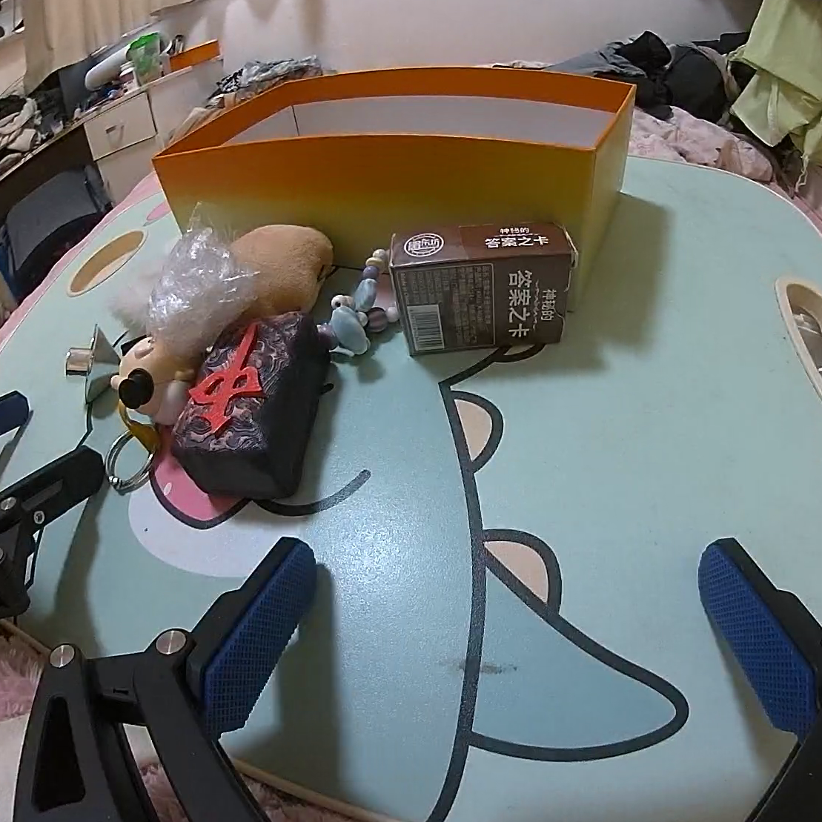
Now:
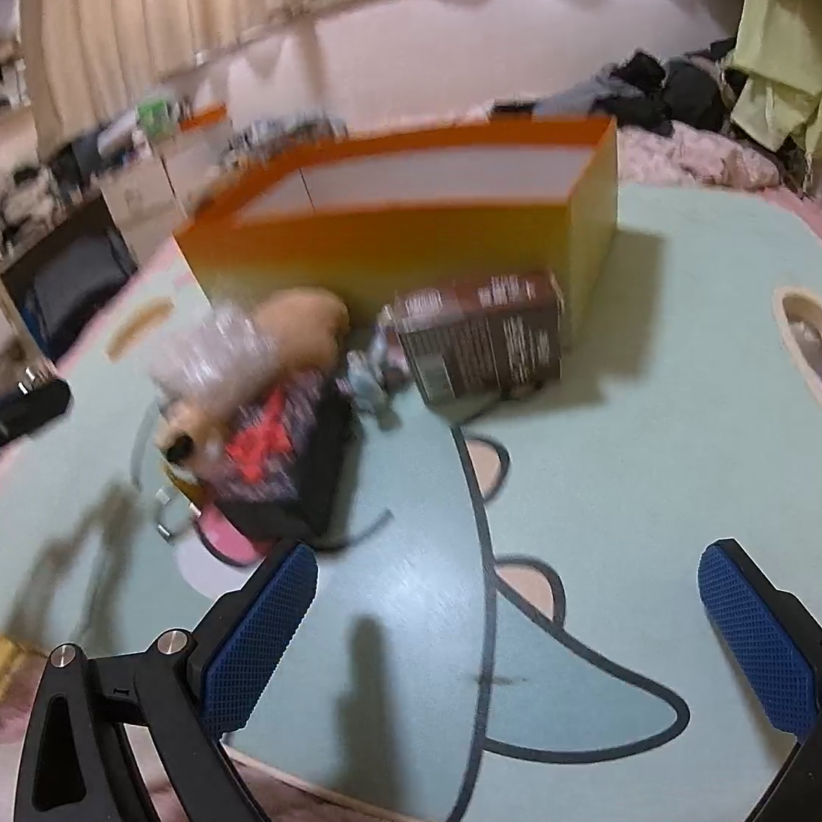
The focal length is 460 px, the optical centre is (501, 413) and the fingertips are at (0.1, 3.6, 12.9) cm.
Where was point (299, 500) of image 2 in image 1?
[267, 452]
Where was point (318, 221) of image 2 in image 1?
[310, 146]
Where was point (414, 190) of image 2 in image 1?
[418, 127]
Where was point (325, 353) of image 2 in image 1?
[306, 290]
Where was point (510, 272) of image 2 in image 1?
[519, 220]
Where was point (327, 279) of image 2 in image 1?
[313, 214]
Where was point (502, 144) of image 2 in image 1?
[517, 91]
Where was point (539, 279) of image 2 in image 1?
[553, 230]
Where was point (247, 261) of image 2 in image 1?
[228, 189]
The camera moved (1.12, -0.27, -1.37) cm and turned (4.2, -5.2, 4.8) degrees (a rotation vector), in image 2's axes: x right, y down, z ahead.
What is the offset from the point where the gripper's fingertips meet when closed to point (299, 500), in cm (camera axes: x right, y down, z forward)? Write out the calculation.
Match in image 1: (267, 452)
Lens distortion: significant, but it mostly cancels in the depth
Without the rotation = (267, 452) rotated by (-4.2, 5.2, -4.8) degrees = (321, 501)
Disparity in x = 321 − 299 = 22 px
Pixels from centre = 321 − 501 = -180 px
Depth = (focal length × move right − pixels from centre × move ahead) / disparity = (460 × 1.12 − (-180) × (-1.37)) / 22 = (515.2 − 246.6) / 22 = 268.6 / 22 = 12.2 cm
Right of the camera ≈ -5.8 cm
Down from the camera ≈ 2.5 cm
From the fingertips = (right, down, depth) − fingertips = (-5.8, 2.5, 12.2) − (0.1, 3.6, 12.9) = (-5.9, -1.1, -0.7) cm
Between the fingers? no
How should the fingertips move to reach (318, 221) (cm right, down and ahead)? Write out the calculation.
Match in image 1: (310, 146)
Lens distortion: too large to triangulate
Depth by eye ≈ 16.8 cm
Right of the camera ≈ -7.6 cm
Down from the camera ≈ -8.0 cm
From the fingertips = (right, down, depth) − fingertips = (-7.6, -8.0, 16.8) − (0.1, 3.6, 12.9) = (-7.7, -11.6, 3.9) cm
Between the fingers? no
